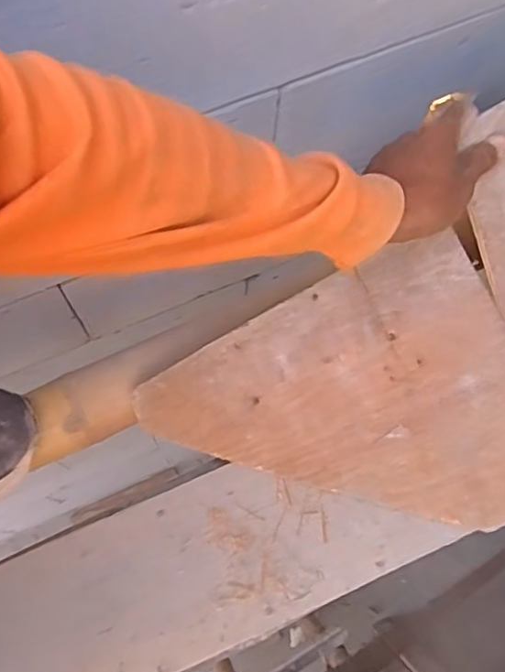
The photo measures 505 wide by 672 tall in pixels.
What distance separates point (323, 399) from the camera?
508 millimetres

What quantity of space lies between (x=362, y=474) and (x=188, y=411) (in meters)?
0.158

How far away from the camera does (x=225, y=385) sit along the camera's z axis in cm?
50.8

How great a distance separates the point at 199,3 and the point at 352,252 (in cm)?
22.7

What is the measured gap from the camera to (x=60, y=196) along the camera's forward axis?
262mm

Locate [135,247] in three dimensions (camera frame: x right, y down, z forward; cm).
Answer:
(-6.1, -4.4, 30.5)

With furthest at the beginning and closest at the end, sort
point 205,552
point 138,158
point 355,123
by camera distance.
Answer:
1. point 355,123
2. point 205,552
3. point 138,158

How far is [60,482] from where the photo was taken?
972mm

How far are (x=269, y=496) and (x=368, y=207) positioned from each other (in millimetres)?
256

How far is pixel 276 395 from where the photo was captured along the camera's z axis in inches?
20.00

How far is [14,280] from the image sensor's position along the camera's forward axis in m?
0.685

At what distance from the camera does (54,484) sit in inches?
36.64

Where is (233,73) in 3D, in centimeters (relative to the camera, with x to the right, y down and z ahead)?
(-1.9, -22.9, 54.4)

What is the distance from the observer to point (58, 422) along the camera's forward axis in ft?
1.731

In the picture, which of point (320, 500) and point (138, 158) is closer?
point (138, 158)

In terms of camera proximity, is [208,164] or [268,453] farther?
[268,453]

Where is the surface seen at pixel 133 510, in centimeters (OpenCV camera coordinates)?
(-10.4, 15.3, 50.2)

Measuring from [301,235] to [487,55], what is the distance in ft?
1.534

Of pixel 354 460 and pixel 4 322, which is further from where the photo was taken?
pixel 4 322

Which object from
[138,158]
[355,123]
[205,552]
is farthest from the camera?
[355,123]

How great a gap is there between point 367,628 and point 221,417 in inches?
74.19

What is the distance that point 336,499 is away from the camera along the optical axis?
50.8 centimetres

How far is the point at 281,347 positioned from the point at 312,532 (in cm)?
15.9
